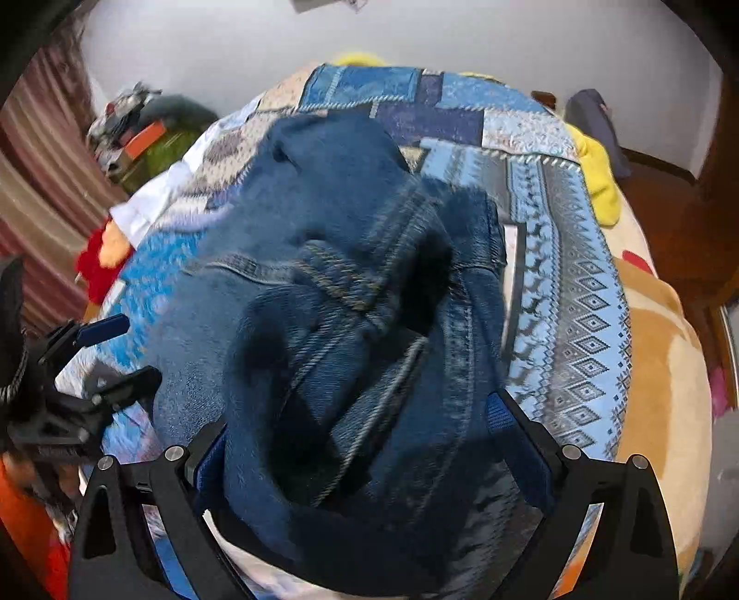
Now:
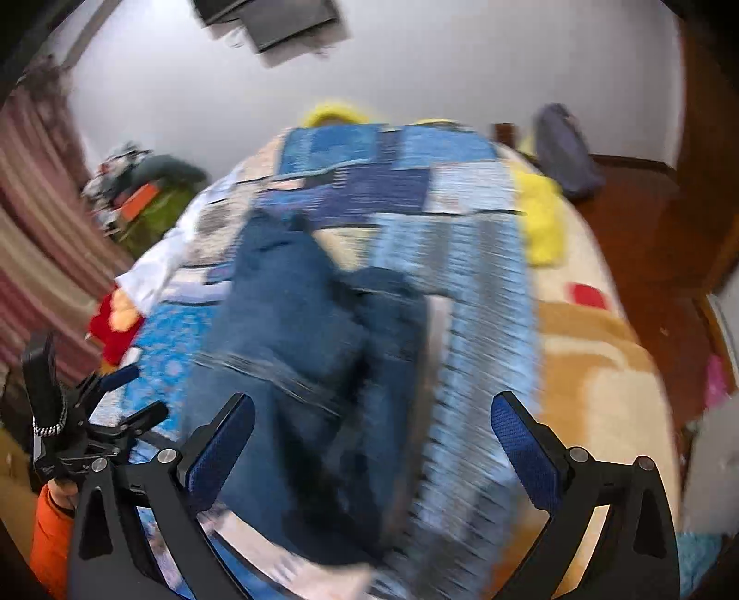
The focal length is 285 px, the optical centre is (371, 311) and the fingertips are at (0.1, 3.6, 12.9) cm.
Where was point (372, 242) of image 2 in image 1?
[422, 162]
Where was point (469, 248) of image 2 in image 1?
[532, 185]
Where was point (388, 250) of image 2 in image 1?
[443, 172]
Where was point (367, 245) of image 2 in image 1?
[417, 165]
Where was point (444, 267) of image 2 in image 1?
[508, 198]
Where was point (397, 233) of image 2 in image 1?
[451, 158]
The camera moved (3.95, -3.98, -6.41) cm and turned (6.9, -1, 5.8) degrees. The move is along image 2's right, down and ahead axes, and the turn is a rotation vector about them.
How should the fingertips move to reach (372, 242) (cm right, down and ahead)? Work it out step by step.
Same point in image 1: (422, 162)
Lens distortion: too large to triangulate
Depth by eye: about 33.2 cm
Right of the camera: about 0.0 cm
Down from the camera: about -8.2 cm
Offset = (right, down, depth) - fingertips = (0.0, -8.2, 33.2) - (0.1, 3.6, 12.9) = (-0.1, -11.8, 20.3) cm
Would closing now pinch that exact spot? no
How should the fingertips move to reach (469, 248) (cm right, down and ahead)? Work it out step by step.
Same point in image 1: (532, 185)
Lens distortion: too large to triangulate
Depth by eye: about 30.2 cm
Right of the camera: about 10.9 cm
Down from the camera: about -7.1 cm
Offset = (right, down, depth) - fingertips = (10.9, -7.1, 30.2) - (0.1, 3.6, 12.9) = (10.8, -10.7, 17.3) cm
Would closing now pinch that exact spot? no
